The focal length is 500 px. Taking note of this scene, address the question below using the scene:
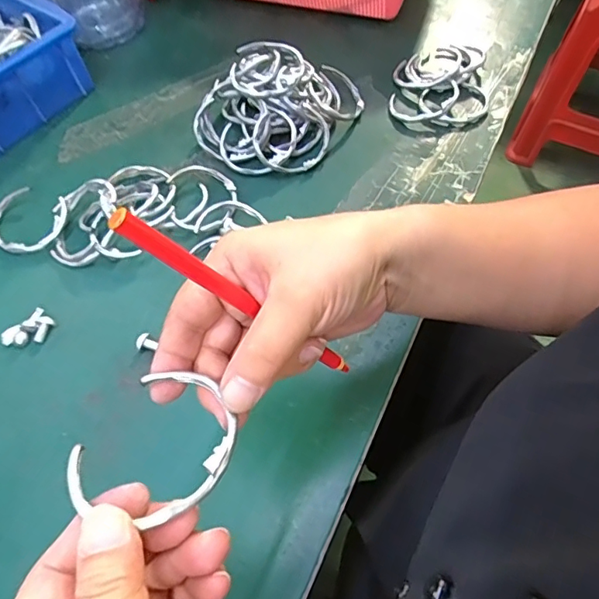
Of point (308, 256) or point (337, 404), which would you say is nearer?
point (308, 256)

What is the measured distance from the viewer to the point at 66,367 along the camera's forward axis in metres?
0.364

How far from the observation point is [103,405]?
348 millimetres

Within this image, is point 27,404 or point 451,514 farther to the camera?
point 27,404

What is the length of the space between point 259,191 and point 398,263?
0.215 m

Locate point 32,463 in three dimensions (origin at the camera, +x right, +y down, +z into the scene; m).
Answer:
(-0.165, 0.100, 0.339)

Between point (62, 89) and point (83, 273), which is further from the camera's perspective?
point (62, 89)

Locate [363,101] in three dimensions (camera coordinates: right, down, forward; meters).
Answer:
(0.061, -0.190, 0.461)

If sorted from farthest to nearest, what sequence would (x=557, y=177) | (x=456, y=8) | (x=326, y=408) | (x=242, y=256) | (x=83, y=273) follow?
(x=557, y=177), (x=456, y=8), (x=83, y=273), (x=326, y=408), (x=242, y=256)

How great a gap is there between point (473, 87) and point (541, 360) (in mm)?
340

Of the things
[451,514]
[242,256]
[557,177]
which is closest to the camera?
[451,514]

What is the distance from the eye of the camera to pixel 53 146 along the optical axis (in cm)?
47.2

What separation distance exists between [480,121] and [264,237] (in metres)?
0.316

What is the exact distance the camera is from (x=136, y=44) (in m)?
0.543

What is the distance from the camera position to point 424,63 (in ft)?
1.614

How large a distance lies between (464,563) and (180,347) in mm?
144

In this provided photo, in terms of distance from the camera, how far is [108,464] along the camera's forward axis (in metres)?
0.330

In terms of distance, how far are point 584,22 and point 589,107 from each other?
0.615 metres

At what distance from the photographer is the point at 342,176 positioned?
1.394 ft

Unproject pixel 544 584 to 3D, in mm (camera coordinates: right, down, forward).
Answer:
(75, 86, 156)

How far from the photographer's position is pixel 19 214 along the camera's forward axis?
43.0 cm

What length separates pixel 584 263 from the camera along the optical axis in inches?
10.63

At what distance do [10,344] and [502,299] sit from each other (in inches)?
13.01
